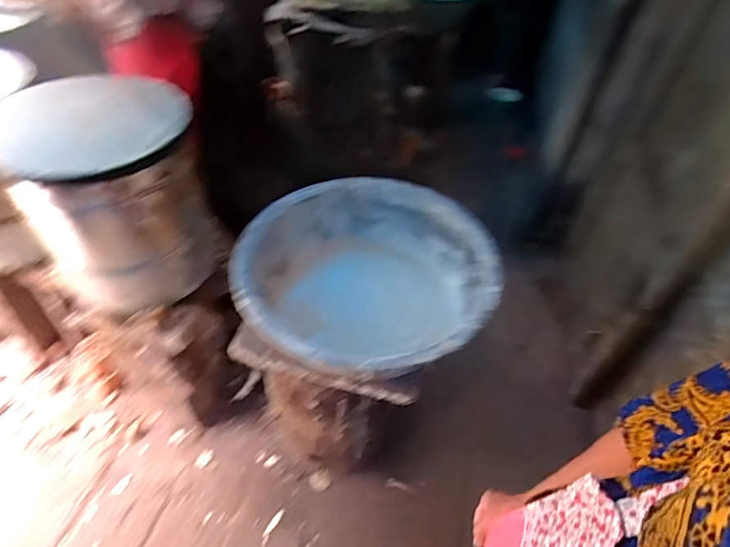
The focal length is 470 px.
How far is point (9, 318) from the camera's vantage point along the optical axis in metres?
1.46

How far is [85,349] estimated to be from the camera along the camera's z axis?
1.47 metres

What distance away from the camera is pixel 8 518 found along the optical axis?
1302 mm

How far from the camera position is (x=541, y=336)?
1764mm

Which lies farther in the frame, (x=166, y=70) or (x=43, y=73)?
(x=43, y=73)

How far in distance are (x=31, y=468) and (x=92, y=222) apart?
2.919 ft

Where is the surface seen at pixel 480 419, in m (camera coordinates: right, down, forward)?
(0.368, 0.465, 1.479)

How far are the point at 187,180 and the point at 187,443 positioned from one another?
82.9 centimetres

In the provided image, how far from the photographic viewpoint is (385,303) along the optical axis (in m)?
1.11

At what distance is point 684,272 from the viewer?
1208 mm

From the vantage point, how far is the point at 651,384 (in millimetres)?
1294

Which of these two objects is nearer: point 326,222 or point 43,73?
point 326,222

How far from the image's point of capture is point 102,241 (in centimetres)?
100.4

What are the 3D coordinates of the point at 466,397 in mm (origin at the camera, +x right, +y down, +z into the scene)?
(321, 394, 1478)

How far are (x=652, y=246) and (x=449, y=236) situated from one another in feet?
2.27

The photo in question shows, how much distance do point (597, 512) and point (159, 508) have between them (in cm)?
137.1

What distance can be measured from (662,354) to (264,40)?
172.3cm

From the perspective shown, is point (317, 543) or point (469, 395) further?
point (469, 395)

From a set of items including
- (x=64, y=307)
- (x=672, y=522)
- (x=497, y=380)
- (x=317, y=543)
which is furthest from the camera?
(x=497, y=380)

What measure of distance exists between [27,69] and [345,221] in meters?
0.90

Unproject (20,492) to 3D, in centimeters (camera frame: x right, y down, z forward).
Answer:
(-99.1, 63.0, 133.9)

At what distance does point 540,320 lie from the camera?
1798mm

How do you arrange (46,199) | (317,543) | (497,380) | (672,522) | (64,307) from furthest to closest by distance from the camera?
1. (497,380)
2. (64,307)
3. (317,543)
4. (46,199)
5. (672,522)
